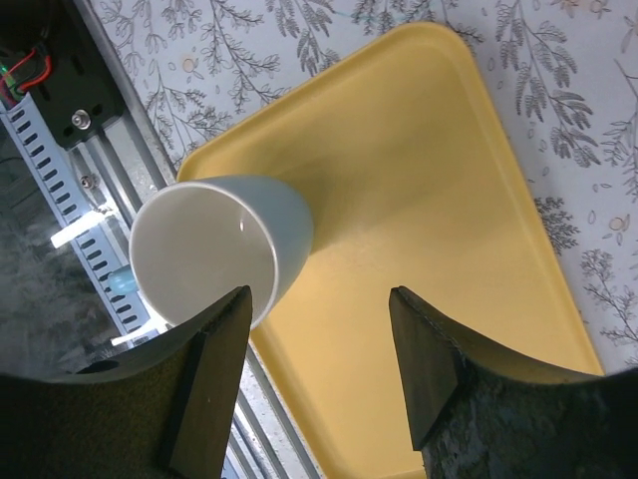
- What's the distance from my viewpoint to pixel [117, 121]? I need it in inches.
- about 12.0 in
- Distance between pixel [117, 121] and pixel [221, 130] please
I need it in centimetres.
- about 9.1 cm
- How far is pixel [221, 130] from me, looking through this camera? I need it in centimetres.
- about 28.4 cm
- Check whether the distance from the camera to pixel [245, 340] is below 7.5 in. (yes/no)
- yes
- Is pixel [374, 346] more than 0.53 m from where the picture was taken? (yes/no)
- no
